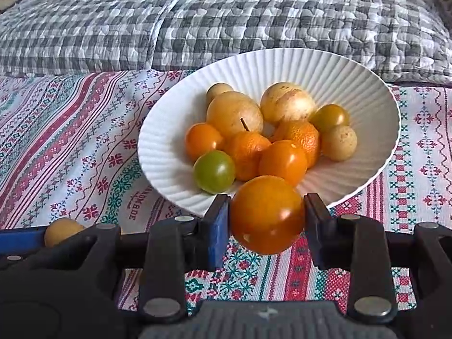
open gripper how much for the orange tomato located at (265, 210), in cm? 2.9
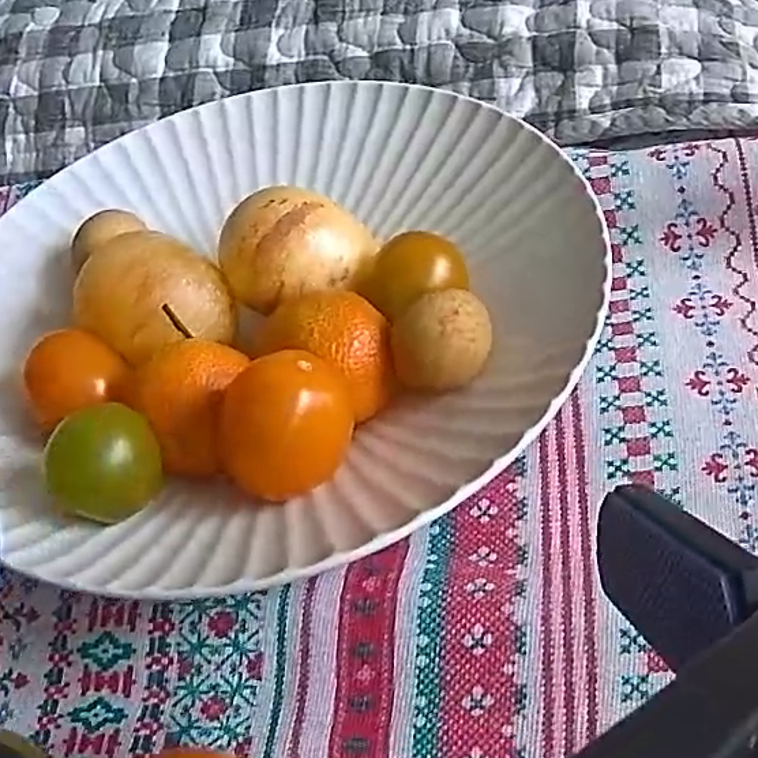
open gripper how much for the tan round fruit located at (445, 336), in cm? 2.5
